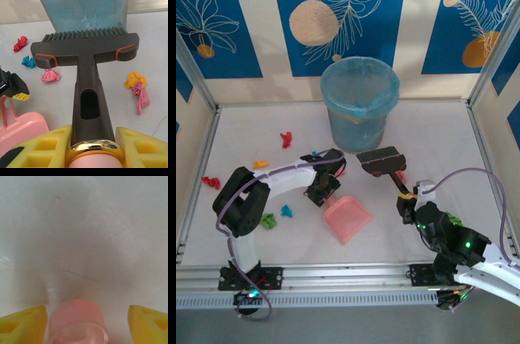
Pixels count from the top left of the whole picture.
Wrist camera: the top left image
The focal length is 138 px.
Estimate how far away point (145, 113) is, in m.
0.272
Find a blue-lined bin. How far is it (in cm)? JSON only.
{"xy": [85, 14], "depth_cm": 30.3}
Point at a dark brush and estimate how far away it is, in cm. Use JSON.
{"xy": [85, 52], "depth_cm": 15.0}
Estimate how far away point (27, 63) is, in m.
0.429
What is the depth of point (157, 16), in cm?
49.9
